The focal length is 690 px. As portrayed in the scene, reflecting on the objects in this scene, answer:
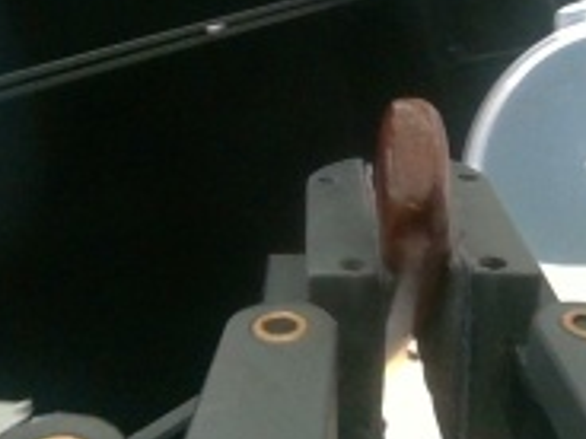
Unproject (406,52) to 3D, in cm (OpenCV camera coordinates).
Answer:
(27.2, -40.1, 162.7)

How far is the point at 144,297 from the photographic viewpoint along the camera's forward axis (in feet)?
4.48

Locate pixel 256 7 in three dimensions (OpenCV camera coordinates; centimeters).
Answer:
(-7.4, -43.7, 141.0)

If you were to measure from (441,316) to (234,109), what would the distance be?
53.72 inches

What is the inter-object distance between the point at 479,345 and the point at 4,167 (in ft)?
4.08

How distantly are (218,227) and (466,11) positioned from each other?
2.487 ft

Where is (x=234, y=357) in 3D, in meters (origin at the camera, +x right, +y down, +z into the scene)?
(-0.006, 0.013, 0.068)

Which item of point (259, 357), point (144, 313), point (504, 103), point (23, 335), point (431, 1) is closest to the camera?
point (259, 357)

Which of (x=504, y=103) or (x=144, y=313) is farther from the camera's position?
(x=144, y=313)

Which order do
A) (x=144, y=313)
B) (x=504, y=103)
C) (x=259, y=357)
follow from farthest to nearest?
(x=144, y=313), (x=504, y=103), (x=259, y=357)

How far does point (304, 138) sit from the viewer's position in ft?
4.97

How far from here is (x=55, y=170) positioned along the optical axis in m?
1.25

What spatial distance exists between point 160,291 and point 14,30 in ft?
1.79

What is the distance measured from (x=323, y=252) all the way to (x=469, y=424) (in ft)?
0.09

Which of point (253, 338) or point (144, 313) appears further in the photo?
point (144, 313)

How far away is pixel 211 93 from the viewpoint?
1.39 m

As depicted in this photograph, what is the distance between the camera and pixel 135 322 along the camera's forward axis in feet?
4.46

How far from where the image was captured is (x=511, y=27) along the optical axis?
1.49 m

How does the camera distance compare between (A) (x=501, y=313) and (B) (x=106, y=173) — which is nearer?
(A) (x=501, y=313)

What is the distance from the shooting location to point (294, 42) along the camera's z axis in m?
1.48

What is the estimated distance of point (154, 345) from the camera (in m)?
1.38

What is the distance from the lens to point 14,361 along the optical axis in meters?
1.25

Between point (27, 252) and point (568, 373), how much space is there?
1.28 m
